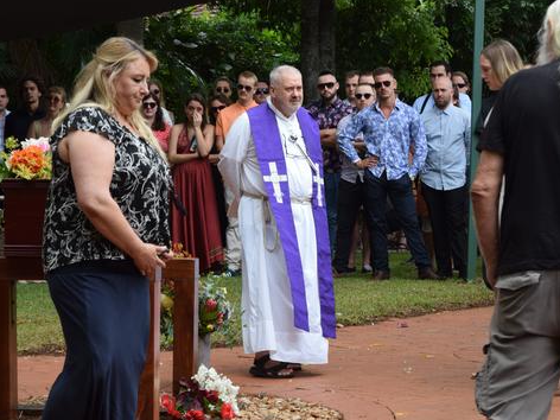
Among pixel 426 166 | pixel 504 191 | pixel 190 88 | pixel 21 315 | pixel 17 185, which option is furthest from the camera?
pixel 190 88

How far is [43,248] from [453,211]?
1022cm

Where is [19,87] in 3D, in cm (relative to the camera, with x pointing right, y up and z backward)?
(-284, 134, -1542)

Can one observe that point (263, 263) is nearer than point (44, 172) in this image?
No

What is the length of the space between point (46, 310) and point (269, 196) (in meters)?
3.80

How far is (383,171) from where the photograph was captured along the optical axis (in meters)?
15.4

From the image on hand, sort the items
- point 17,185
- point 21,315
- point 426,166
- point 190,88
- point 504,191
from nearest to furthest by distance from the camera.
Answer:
point 504,191
point 17,185
point 21,315
point 426,166
point 190,88

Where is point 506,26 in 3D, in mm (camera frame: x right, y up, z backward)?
(5041, 4090, -31753)

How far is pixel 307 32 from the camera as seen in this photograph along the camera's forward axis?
21.6m

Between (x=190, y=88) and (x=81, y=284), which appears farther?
(x=190, y=88)

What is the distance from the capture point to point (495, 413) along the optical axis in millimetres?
4990

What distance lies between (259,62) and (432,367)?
18.5m

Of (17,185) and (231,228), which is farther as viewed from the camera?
(231,228)

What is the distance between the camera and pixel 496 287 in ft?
16.7

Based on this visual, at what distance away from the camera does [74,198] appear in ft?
19.0

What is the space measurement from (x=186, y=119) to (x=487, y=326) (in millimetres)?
5301

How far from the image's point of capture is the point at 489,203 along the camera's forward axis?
5087 millimetres

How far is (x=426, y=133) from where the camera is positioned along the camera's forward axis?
617 inches

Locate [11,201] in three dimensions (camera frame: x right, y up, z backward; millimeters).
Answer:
(-1285, 43, -6760)

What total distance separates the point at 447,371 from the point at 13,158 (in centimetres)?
379

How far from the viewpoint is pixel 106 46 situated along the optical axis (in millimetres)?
5959

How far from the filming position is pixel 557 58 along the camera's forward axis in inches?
198

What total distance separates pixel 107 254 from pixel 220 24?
22.9 m
